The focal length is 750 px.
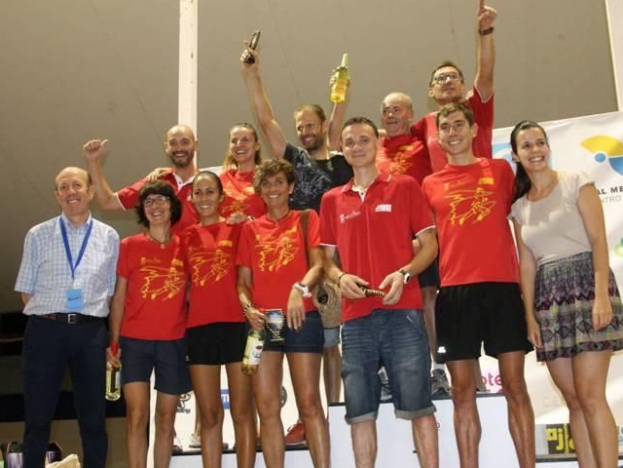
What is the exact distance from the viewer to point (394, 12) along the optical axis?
261 inches

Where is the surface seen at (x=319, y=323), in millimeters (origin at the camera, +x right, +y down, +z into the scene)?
(35, 380, 3183)

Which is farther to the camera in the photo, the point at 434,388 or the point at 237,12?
the point at 237,12

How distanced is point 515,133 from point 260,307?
1287 millimetres

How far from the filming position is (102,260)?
139 inches

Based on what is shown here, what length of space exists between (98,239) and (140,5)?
13.8 ft

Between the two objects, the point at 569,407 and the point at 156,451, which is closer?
the point at 569,407

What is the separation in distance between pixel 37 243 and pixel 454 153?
197cm

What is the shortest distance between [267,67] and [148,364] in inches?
171

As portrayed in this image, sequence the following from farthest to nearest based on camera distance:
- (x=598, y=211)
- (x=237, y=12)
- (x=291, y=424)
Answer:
(x=237, y=12), (x=291, y=424), (x=598, y=211)

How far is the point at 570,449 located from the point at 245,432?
202 cm

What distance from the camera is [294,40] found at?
6957mm

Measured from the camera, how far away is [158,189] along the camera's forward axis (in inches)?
142

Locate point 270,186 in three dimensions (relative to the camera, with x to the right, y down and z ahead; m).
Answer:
(-0.19, -0.21, 3.37)

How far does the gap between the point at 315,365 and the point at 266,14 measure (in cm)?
453

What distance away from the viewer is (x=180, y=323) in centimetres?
347

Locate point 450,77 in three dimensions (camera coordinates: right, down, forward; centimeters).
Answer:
(66, -74, 355)

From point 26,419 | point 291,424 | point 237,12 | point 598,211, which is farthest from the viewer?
point 237,12

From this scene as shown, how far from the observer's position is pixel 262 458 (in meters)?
3.62

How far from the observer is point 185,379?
3.45m

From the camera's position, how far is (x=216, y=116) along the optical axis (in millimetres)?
7496

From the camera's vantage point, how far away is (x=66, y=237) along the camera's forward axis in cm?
354

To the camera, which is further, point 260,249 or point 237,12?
point 237,12
